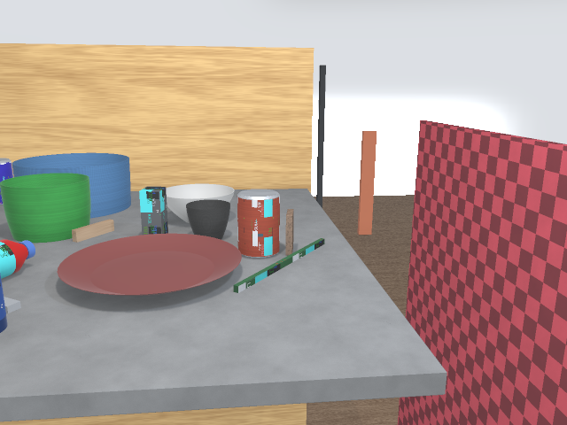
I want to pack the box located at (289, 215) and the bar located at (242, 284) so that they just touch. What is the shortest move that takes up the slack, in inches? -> 0.4 inches
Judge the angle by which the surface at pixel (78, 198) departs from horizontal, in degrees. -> 88 deg
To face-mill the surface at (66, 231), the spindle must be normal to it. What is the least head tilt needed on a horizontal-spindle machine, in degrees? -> 10 deg
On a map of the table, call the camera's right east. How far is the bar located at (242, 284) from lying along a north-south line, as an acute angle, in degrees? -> 32 deg
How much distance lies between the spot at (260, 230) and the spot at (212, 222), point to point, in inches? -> 5.1 inches
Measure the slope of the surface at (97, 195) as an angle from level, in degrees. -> 88 deg
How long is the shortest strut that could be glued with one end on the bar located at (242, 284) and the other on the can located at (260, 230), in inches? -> 1.2 inches
